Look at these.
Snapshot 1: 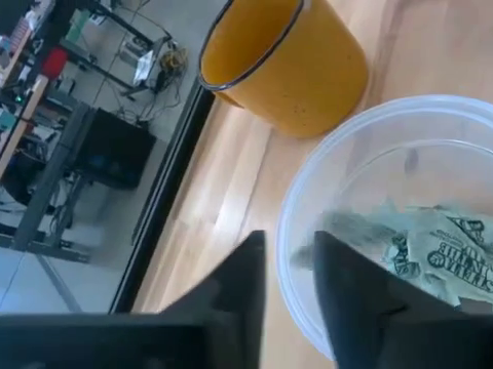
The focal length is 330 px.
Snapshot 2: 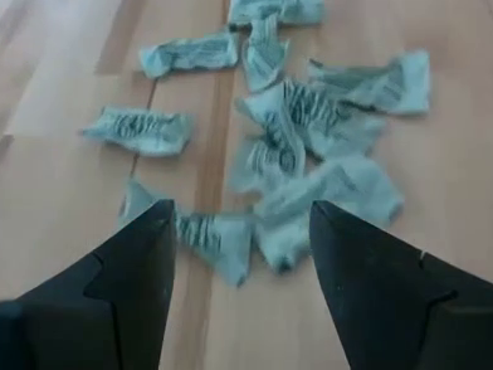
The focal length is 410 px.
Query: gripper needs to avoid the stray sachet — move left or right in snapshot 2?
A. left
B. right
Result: B
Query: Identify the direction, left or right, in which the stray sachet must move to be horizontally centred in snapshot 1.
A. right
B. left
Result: B
